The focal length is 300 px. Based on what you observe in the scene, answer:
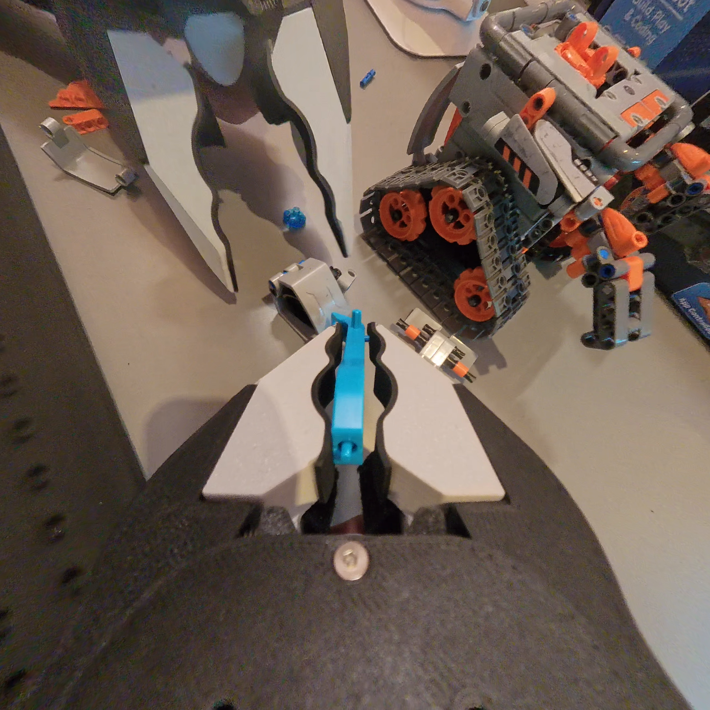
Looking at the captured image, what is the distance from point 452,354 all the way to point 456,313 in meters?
0.04

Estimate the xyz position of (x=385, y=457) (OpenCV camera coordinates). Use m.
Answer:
(0.007, 0.025, 0.072)

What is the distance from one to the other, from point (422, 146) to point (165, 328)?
199 mm

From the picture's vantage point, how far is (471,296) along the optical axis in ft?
0.65

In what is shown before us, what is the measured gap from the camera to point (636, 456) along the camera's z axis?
216 mm

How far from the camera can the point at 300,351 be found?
0.11m

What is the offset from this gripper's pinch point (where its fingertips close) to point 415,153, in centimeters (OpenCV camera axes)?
(3.9, -11.8, 4.4)

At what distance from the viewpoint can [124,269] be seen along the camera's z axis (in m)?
0.18

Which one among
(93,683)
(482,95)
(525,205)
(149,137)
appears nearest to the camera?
(93,683)

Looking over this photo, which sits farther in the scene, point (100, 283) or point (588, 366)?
point (588, 366)

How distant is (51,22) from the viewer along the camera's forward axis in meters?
0.22

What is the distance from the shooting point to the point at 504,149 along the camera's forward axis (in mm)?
137

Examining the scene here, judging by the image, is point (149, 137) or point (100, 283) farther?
point (100, 283)

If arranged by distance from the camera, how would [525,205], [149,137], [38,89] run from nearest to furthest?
[149,137] < [525,205] < [38,89]

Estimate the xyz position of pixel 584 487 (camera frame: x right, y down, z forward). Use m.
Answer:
(0.153, 0.089, 0.199)

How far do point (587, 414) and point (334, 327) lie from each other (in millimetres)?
209

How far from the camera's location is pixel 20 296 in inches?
5.67

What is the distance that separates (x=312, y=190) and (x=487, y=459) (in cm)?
22.8

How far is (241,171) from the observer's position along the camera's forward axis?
220mm

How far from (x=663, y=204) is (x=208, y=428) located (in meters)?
0.27

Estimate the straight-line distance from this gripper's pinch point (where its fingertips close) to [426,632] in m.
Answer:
0.12

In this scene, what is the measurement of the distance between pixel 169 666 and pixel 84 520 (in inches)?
4.85

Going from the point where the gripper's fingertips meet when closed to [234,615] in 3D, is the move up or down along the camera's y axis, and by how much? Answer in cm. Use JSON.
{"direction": "down", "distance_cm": 5.3}

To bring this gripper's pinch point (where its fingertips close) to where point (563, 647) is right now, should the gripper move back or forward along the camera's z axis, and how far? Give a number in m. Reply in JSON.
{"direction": "back", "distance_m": 0.112}

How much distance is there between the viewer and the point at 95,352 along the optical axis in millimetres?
160

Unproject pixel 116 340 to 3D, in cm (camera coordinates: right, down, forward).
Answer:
(-13.2, -0.8, 16.4)

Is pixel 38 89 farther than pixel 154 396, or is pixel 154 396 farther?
pixel 38 89
